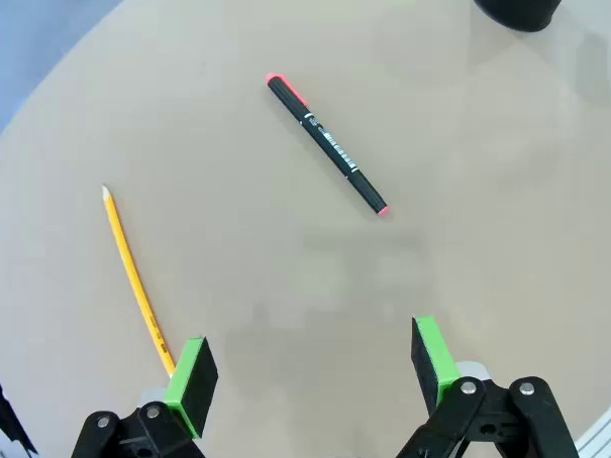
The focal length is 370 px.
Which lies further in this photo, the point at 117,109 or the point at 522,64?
the point at 117,109

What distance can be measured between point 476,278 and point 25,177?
1.437ft

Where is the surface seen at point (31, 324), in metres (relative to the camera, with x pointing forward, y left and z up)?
(0.291, 0.279, -0.097)

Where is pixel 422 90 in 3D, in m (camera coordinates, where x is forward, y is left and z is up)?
(0.253, -0.088, 0.105)

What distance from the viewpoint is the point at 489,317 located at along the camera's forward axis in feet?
0.748

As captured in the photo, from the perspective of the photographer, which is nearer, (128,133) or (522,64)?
(522,64)

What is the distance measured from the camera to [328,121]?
26.2 cm

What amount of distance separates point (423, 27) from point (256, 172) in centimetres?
18.1

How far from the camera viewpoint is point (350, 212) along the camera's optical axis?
25.2 cm

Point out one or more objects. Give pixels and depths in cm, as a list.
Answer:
- pencil (132, 275): 26.9 cm

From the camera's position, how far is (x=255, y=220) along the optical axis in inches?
10.35

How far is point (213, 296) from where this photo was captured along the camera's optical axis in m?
0.262

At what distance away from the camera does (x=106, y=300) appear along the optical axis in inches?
10.91

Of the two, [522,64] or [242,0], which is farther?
[242,0]

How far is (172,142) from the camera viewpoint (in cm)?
28.2

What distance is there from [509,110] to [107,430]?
0.303 metres

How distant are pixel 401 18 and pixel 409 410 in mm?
304

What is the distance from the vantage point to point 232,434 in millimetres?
247
